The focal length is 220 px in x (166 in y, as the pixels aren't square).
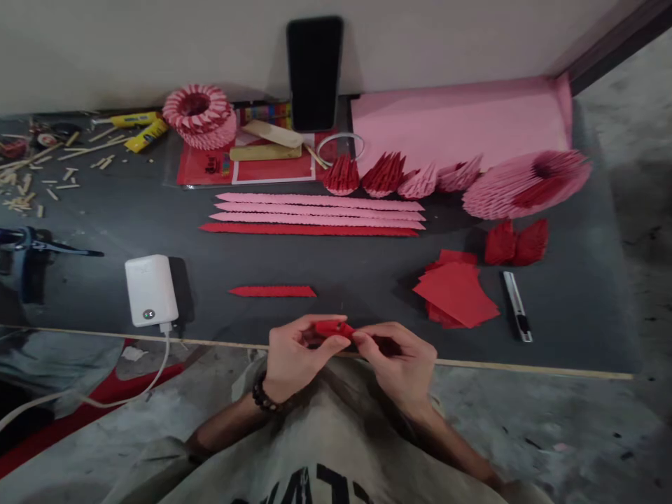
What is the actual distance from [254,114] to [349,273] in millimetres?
437

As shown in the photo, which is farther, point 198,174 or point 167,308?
point 198,174

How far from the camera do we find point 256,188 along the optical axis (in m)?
0.384

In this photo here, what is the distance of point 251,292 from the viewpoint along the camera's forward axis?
34.2cm

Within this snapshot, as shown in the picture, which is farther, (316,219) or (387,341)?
(316,219)

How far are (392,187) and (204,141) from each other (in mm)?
348

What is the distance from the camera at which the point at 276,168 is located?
39.7 cm

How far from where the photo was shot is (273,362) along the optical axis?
0.834ft

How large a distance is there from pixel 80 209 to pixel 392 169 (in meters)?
0.584

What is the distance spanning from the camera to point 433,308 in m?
0.356

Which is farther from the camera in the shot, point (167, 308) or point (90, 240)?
point (90, 240)

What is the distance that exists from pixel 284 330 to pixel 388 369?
0.131 metres

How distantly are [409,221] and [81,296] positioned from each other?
62.8 cm

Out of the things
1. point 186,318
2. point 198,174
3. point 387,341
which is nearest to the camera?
point 387,341

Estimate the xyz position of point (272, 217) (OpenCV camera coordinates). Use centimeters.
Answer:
(-11.3, -8.1, 37.5)

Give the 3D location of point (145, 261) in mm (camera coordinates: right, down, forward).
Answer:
(-326, 21, 323)

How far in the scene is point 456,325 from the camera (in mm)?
352

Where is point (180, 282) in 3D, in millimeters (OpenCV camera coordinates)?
(-276, 71, 344)

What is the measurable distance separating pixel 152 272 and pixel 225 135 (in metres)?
0.349

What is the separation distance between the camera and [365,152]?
1.352 feet

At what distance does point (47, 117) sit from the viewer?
37.7cm

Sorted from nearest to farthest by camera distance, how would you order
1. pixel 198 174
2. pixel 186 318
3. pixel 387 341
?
pixel 387 341 < pixel 186 318 < pixel 198 174

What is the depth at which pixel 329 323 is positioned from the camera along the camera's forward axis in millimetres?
277
